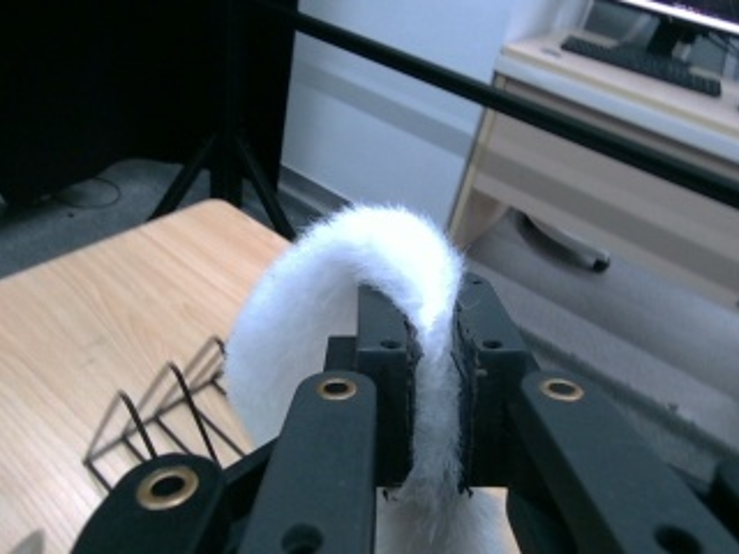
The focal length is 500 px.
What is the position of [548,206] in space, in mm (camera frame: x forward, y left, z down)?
(1418, -510, -200)

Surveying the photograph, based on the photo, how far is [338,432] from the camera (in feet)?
0.20

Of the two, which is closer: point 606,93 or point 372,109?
point 606,93

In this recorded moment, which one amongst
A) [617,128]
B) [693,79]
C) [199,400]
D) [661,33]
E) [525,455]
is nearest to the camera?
[525,455]

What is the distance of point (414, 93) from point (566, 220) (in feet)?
1.89

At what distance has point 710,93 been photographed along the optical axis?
1.24m

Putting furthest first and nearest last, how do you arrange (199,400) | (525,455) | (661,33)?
(661,33), (199,400), (525,455)

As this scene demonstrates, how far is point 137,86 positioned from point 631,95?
56.45 inches

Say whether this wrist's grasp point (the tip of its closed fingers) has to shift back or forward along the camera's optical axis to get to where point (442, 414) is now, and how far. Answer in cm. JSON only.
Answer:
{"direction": "back", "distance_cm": 2.5}

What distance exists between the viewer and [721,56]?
1594mm

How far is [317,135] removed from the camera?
69.57 inches

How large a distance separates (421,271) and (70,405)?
47.0 centimetres

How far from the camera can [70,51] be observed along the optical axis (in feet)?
4.50

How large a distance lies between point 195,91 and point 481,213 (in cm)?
107.4

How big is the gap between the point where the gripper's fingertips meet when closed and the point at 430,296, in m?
0.02

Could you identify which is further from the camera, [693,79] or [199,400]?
[693,79]

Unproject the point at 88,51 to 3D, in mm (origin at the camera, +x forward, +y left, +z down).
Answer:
(1412, 788, -633)

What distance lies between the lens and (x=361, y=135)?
165.8 centimetres

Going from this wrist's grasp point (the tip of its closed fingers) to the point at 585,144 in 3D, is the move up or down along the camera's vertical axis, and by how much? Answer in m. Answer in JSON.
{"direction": "up", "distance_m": 0.268}

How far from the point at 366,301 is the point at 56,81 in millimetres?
1644

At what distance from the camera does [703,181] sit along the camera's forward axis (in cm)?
88.0

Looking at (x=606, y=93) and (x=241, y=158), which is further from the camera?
(x=241, y=158)

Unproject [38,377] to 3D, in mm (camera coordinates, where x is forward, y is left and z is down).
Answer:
(475, 312, 95)

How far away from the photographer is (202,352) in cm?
52.8

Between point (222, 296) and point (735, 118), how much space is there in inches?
47.09

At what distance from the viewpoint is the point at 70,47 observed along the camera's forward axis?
1365mm

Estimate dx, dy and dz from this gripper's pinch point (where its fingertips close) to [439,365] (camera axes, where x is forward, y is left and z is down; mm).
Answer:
(-23, -2, 9)
